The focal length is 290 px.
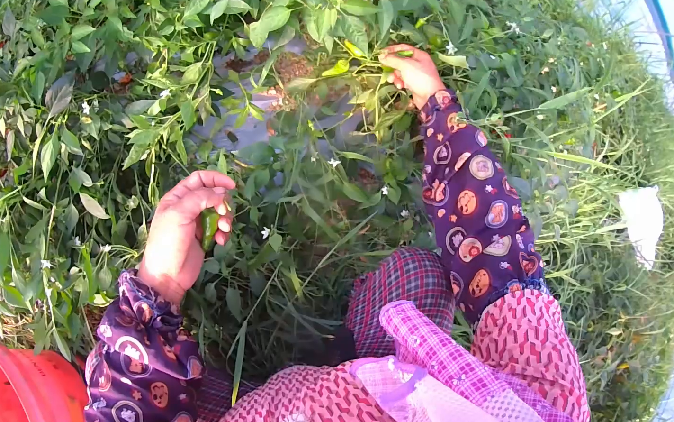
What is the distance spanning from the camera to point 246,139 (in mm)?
570

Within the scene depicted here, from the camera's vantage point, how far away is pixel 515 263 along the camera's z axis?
0.255 metres

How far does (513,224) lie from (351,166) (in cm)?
39.6

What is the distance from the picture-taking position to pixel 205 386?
0.329 meters

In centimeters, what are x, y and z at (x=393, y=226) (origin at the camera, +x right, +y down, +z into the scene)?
(12.2, 3.3, 61.6)

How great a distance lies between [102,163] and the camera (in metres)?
0.378

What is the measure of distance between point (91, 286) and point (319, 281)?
0.453m

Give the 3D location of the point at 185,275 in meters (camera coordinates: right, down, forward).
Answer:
(-0.154, 0.064, 0.261)

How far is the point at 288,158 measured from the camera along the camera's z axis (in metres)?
0.470

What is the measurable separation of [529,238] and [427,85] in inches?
9.94

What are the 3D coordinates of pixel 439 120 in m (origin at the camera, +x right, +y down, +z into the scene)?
(0.141, -0.123, 0.366)

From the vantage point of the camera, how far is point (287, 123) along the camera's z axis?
1.958 feet

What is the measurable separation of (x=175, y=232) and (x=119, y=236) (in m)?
0.249

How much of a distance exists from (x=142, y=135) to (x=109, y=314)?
26.2 cm

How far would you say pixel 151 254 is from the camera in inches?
9.30

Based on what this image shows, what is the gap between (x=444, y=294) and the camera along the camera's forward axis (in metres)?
0.331

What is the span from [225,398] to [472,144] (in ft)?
1.648

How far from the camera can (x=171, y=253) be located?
239 millimetres
